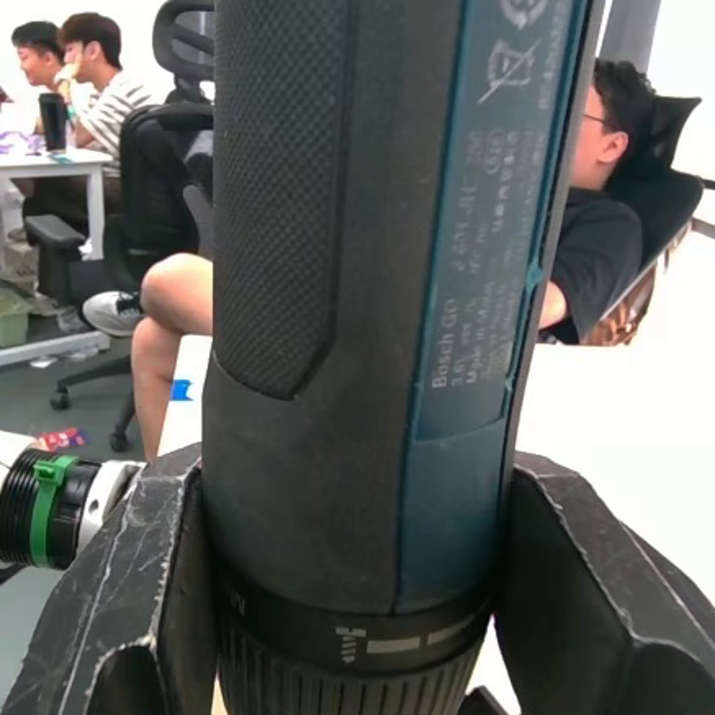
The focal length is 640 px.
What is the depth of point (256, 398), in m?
0.07
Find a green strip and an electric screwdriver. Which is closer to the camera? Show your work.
Green strip: pixel (48, 473), depth ≈ 31.8 cm
Electric screwdriver: pixel (393, 130), depth ≈ 5.4 cm
Comparison: 5.4 < 31.8
Answer: electric screwdriver
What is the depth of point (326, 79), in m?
0.05
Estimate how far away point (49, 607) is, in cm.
6.2
